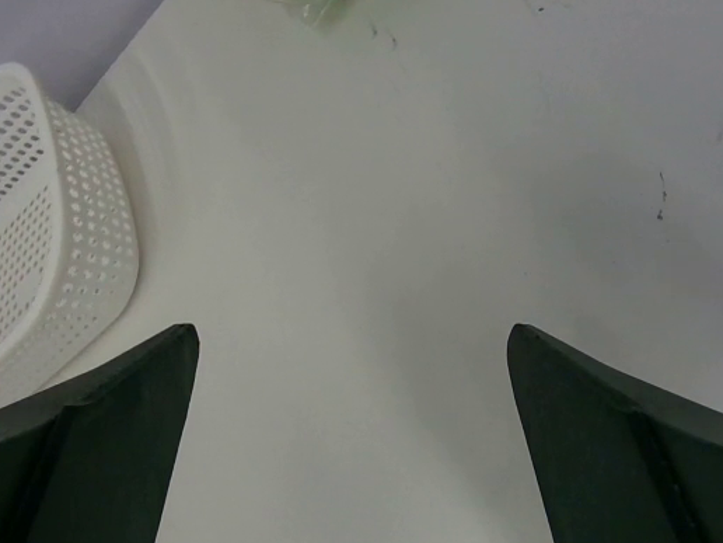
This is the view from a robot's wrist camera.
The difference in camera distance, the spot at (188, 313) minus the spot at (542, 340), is 269 millimeters.
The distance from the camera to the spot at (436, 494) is 284 millimeters.
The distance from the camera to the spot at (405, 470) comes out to 295 millimeters.
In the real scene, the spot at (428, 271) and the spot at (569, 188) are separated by 86 millimeters, point to point.
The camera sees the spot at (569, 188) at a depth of 276 millimeters.
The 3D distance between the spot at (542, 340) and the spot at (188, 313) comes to 318 millimeters.
